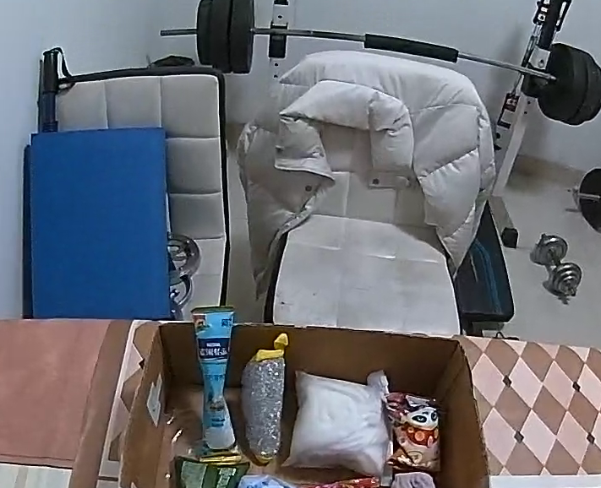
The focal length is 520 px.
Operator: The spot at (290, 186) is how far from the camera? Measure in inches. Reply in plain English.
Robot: Relative to the camera, the spot at (290, 186) sits at a depth of 49.5 inches.
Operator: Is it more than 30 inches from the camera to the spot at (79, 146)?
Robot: Yes
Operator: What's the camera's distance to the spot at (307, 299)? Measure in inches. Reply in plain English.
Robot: The spot at (307, 299) appears at a camera distance of 43.9 inches.
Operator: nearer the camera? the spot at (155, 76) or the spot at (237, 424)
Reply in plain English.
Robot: Of the two, the spot at (155, 76) and the spot at (237, 424), the one nearest the camera is the spot at (237, 424).
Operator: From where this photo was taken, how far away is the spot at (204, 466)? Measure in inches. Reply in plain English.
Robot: In this image, the depth of the spot at (204, 466) is roughly 18.6 inches.
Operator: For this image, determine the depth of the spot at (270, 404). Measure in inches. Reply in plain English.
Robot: The spot at (270, 404) is at a depth of 20.2 inches.
